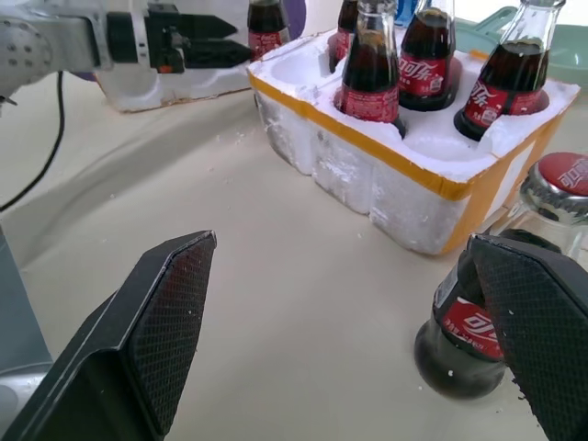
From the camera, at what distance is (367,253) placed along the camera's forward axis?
1.092ft

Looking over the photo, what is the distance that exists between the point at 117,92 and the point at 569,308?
0.532 metres

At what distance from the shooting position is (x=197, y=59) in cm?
38.1

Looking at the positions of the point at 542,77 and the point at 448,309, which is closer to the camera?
the point at 448,309

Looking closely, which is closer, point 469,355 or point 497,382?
point 469,355

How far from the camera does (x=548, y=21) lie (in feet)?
0.832

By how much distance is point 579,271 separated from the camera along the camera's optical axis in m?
0.071

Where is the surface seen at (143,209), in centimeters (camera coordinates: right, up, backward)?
(-15.6, 1.0, -39.0)

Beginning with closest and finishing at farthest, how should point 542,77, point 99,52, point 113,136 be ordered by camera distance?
point 542,77
point 99,52
point 113,136

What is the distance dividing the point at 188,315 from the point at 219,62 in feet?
1.234

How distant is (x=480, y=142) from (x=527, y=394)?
0.822ft

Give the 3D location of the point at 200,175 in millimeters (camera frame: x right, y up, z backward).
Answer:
(-103, 51, -424)

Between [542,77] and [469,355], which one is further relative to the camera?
[542,77]

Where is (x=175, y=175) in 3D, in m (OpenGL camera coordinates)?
(-0.134, 0.051, -0.425)

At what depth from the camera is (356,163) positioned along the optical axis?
0.306 metres

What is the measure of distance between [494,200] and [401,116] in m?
0.113

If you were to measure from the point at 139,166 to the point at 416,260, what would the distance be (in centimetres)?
33.5

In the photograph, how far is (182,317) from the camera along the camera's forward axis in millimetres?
77

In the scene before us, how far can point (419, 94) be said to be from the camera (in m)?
0.337

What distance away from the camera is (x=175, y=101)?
0.522m

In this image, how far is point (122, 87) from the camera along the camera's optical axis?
477 millimetres

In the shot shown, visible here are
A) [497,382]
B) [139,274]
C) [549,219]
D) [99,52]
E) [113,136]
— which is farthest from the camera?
[113,136]

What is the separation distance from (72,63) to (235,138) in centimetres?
19.3
